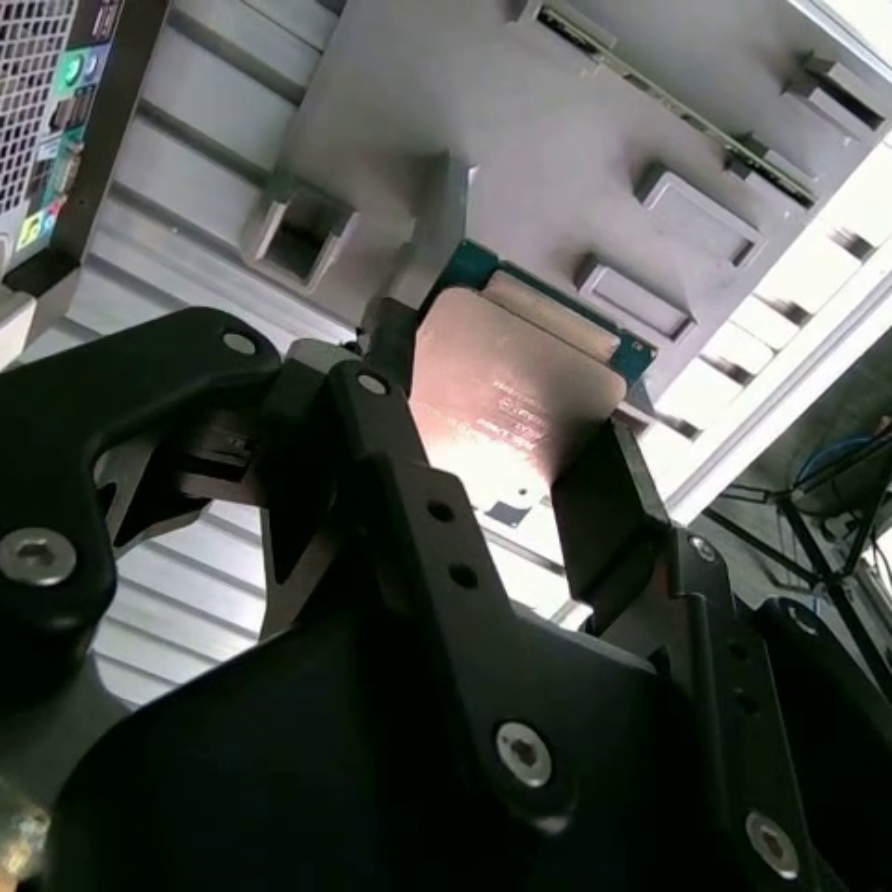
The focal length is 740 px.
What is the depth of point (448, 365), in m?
0.14
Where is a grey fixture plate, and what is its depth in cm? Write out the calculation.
Position in the image: (420, 78)
Edge pixels: (306, 99), (806, 219)
Apparent size = √((806 - 306)² + (219 - 99)²) = 514 px
Real size ≈ 22.5 cm
Depth = focal length × real size / apparent size = 740 × 22.5 / 514 = 32.4 cm
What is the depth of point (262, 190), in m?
0.33
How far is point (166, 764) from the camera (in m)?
0.06
